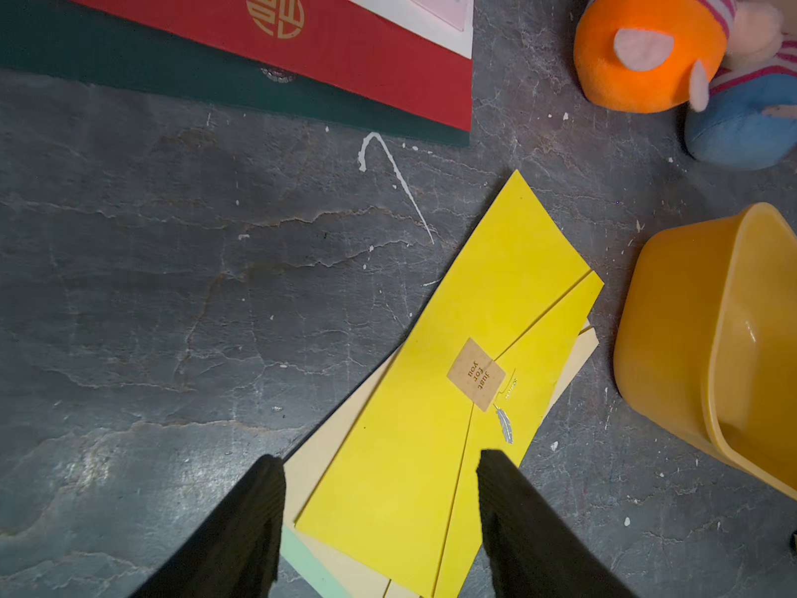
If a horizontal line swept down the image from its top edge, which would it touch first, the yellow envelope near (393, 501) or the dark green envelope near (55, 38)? the dark green envelope
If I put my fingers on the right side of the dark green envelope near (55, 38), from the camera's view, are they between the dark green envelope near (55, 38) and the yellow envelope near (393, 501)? yes
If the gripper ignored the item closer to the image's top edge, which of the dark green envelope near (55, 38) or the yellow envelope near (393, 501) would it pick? the yellow envelope
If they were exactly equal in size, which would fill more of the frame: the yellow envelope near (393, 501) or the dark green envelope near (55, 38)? the dark green envelope
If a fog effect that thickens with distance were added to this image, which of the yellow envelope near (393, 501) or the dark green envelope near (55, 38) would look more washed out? the yellow envelope
